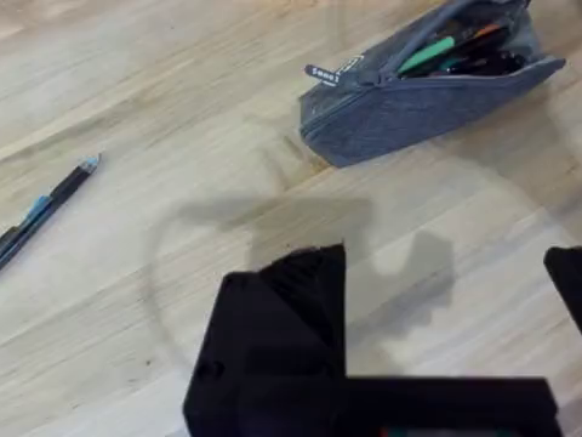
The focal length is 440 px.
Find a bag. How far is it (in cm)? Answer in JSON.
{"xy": [377, 108], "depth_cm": 35.2}
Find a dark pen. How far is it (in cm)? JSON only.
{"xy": [5, 248], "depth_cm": 36.6}
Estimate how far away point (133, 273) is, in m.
0.386
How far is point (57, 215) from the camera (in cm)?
37.9
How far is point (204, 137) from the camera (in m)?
0.399
